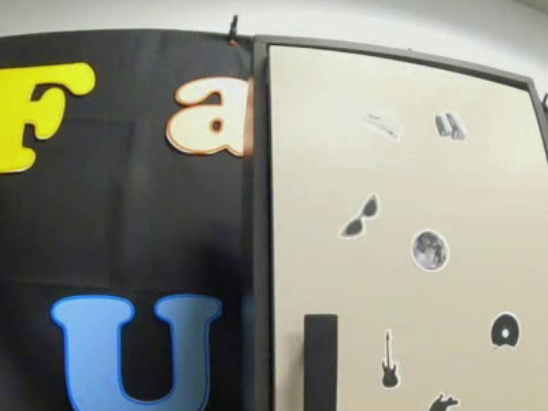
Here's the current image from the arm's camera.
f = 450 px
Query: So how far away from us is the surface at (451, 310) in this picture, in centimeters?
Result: 41 cm from the camera.
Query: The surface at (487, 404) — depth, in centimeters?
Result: Depth: 38 cm.
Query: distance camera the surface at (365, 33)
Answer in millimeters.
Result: Roughly 1111 mm.
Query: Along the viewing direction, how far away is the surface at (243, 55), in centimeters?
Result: Roughly 101 cm from the viewpoint.
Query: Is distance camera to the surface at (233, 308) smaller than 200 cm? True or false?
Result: True.
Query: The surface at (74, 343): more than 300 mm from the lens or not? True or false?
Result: True.
